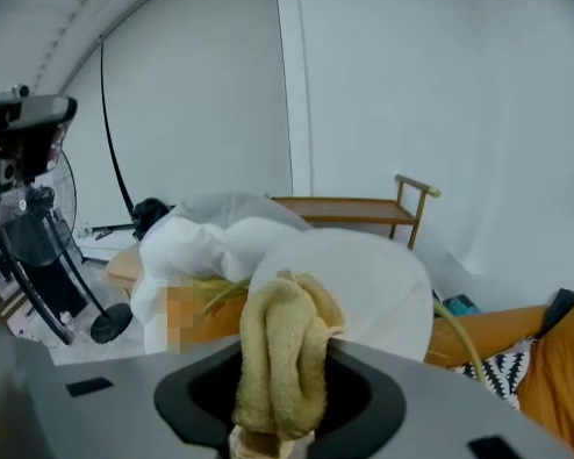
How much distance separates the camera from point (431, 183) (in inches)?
31.18

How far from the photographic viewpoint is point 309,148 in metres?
0.86

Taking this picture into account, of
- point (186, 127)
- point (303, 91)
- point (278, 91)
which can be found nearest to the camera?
point (303, 91)

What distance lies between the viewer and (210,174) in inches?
48.15

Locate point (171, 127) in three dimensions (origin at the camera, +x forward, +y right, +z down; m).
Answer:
(1.110, -0.860, -0.792)

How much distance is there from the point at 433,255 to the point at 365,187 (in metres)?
0.66

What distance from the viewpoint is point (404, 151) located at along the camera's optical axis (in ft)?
2.53

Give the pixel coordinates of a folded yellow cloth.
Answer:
[284,343]

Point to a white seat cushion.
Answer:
(373,279)

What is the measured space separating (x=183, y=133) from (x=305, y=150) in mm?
939

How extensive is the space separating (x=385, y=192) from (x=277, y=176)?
66.2 cm

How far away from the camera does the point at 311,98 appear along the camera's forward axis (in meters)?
0.77

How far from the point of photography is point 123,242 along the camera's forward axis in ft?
4.99

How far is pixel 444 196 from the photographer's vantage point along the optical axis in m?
0.80

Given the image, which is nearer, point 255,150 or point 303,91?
point 303,91

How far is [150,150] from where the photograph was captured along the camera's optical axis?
1.22 m

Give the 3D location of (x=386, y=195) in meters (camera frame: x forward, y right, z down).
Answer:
(0.883, 0.537, -0.192)

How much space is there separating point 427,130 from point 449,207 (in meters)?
0.45

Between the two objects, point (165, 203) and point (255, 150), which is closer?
point (255, 150)
